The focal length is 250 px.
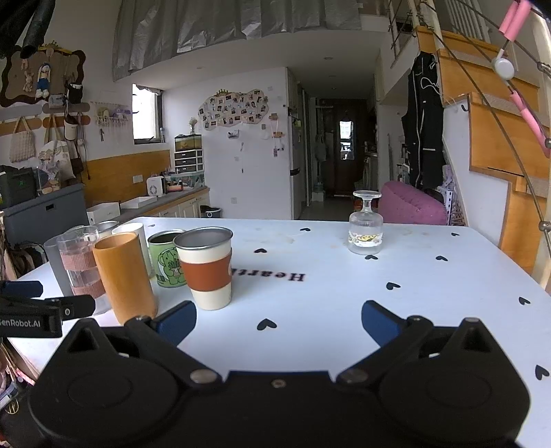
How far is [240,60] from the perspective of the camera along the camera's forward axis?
6.832 ft

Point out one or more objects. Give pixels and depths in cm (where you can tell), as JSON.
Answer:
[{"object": "small stemmed glass cup", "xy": [365, 227]}, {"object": "white table", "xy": [327, 310], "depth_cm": 32.2}, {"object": "green printed tin", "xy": [167, 258], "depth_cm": 37.2}]

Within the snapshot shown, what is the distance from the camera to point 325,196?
438.3 centimetres

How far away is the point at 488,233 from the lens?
0.515 metres

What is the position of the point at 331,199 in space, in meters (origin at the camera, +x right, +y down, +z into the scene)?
(0.850, -0.674, 4.215)

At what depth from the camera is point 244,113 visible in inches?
105.10

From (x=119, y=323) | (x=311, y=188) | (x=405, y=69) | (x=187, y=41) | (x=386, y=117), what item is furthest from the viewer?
(x=311, y=188)

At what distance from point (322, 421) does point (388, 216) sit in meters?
1.262

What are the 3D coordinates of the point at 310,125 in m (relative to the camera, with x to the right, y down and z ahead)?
(0.478, -1.829, 3.832)

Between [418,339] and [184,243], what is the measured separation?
12.10 inches

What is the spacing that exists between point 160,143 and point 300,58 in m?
1.983

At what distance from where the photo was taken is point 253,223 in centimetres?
71.1

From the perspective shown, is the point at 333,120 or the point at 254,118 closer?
the point at 254,118

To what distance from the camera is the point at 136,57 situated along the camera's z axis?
174.0cm

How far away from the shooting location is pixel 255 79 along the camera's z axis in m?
2.508

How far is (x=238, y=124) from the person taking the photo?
272.8 cm

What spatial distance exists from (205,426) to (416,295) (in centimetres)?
36.5

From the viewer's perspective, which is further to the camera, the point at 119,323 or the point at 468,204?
the point at 468,204
